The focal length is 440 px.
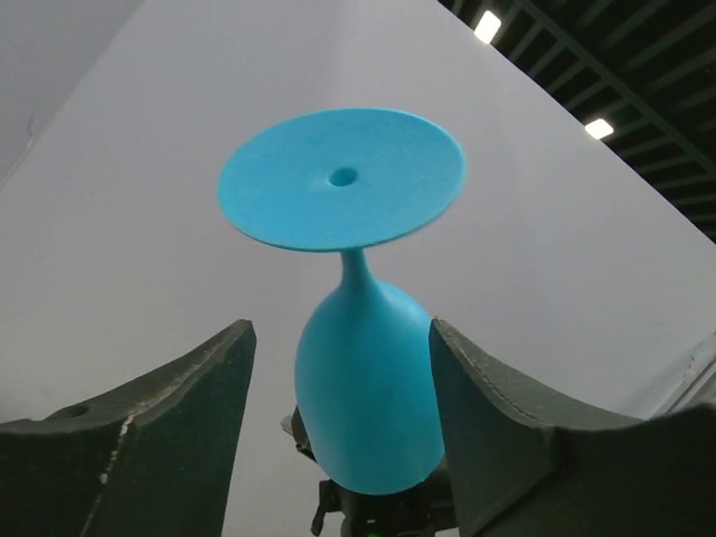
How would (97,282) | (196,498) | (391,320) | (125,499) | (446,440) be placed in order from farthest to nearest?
(97,282)
(391,320)
(446,440)
(196,498)
(125,499)

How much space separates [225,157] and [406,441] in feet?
1.92

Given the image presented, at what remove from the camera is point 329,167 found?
5.19 inches

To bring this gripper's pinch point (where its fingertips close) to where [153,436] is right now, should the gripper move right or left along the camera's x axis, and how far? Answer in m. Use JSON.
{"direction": "left", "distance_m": 0.030}

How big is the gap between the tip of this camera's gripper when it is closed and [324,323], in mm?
28

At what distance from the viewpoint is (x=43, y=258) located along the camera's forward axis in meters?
0.70

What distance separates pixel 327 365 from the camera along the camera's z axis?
0.576 ft

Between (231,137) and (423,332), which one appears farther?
(231,137)

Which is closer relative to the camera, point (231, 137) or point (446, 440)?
point (446, 440)

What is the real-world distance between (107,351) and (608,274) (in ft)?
2.60

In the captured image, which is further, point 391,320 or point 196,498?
point 391,320

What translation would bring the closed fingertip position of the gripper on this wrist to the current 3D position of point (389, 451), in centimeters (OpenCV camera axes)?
(1.9, 5.8, 4.0)

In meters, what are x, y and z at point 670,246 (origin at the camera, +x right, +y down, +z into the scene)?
(0.462, -0.041, 0.648)

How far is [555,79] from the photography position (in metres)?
2.42

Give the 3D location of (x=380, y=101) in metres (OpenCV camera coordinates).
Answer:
(0.028, -0.255, 0.647)

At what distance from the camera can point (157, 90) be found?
66.2 cm

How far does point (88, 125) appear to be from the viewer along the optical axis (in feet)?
2.21

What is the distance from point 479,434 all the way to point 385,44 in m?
0.66

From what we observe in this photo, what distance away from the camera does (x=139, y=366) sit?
2.296ft

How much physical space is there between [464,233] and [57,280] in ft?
2.13

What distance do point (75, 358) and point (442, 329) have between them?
2.492 ft

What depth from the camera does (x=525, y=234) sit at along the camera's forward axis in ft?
2.15

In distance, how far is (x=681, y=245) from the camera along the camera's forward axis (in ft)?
2.12

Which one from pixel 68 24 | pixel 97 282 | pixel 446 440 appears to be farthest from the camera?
pixel 97 282

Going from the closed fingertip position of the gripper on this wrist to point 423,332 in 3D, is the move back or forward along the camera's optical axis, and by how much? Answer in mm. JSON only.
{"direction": "forward", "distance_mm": 35}

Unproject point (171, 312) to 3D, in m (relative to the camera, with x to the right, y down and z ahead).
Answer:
(-0.301, 0.061, 0.692)

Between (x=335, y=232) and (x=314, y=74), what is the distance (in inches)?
23.94
